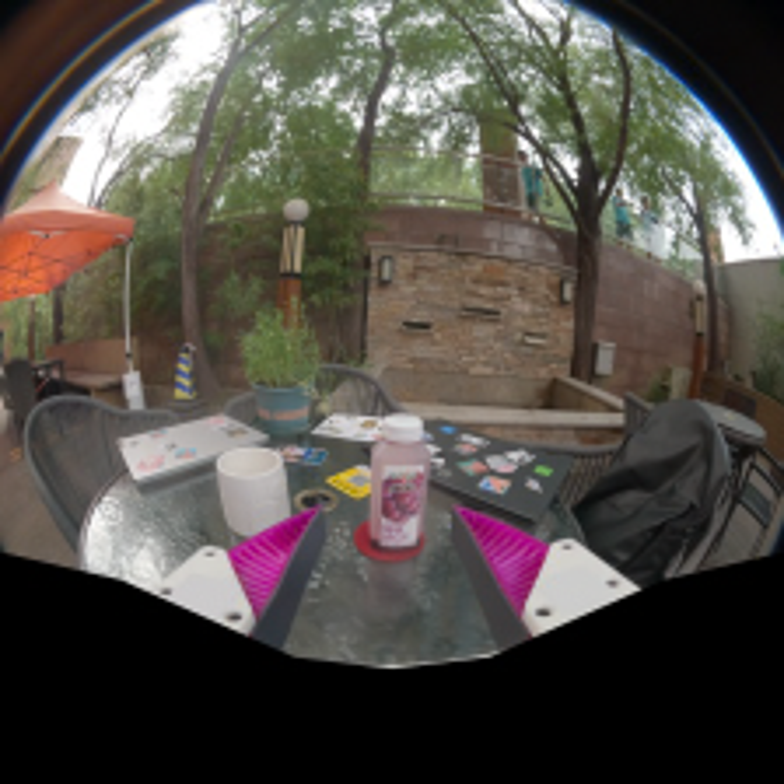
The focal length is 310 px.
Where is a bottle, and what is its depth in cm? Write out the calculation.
Position in the image: (400, 460)
Edges: (372, 481), (425, 481)
Size in pixels = 425 - 372 = 53 px
Physical size ~ 5.5 cm
Distance from the camera = focal length * physical size / size in pixels = 310 * 5.5 / 53 = 32.2 cm
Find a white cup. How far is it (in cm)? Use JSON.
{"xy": [250, 484], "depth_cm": 31.3}
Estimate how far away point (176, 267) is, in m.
2.552
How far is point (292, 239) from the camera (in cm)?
250.9
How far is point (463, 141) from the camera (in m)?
2.562
